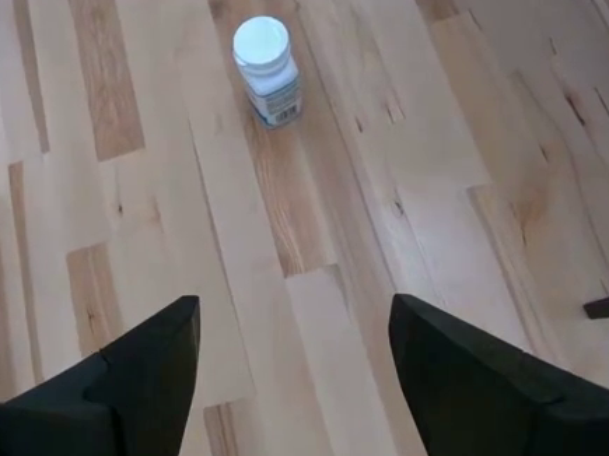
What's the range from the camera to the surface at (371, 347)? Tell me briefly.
Roughly 34.5 centimeters.
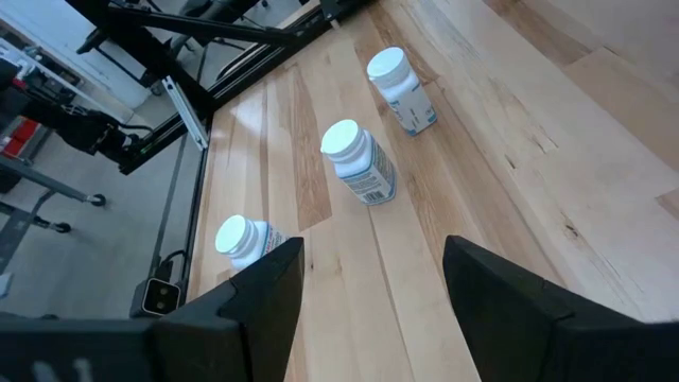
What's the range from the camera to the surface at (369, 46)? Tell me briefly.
Roughly 53.6 centimeters.
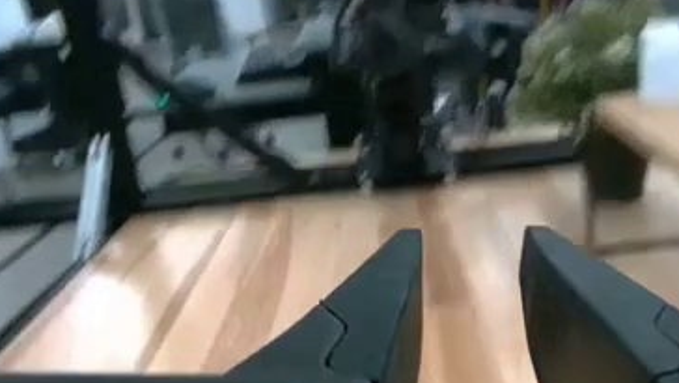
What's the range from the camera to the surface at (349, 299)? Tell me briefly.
Roughly 7.7 centimeters.
